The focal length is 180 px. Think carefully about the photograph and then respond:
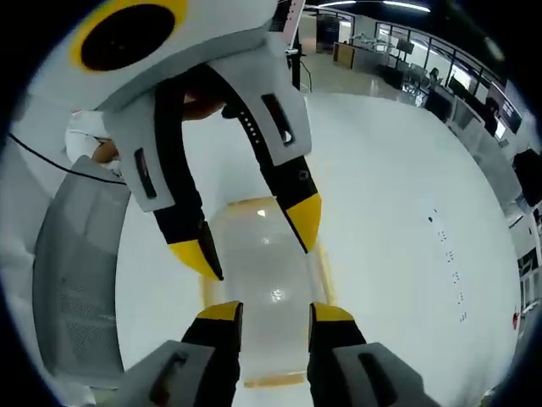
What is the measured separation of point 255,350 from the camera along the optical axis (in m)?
0.172

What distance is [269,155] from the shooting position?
0.255ft

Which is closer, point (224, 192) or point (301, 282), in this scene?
point (301, 282)

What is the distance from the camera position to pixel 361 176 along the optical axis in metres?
0.289

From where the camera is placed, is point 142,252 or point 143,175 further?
point 142,252

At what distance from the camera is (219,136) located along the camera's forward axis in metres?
0.374

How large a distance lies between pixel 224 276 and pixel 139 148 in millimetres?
194

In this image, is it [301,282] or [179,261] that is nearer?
[301,282]

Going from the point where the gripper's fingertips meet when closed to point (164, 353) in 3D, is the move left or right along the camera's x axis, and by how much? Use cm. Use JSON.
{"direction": "left", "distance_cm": 5.1}

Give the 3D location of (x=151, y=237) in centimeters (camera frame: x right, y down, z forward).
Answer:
(-20.7, 3.6, 25.5)

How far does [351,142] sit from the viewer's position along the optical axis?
0.337 meters

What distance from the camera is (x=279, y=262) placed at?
226mm

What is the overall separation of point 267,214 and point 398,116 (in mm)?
571

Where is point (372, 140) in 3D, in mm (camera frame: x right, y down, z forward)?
(235, -179, 343)

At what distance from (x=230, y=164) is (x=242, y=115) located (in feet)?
0.857

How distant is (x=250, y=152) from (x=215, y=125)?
0.548 ft

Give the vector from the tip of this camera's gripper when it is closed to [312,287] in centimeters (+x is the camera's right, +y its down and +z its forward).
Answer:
(4.0, 3.4, 8.0)

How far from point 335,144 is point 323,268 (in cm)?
25.5

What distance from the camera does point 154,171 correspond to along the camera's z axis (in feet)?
0.227

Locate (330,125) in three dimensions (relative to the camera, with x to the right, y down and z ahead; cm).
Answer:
(14.1, -22.0, 37.2)

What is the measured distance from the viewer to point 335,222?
24.9 centimetres

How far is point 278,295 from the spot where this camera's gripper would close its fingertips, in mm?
89

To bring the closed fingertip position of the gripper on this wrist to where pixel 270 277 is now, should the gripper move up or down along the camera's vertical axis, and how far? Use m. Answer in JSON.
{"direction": "down", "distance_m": 0.022}

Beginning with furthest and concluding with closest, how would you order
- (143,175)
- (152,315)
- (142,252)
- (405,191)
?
(405,191) > (142,252) > (152,315) > (143,175)

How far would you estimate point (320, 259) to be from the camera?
8.82 inches

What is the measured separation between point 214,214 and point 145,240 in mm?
140

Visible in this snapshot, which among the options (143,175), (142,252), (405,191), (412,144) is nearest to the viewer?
(143,175)
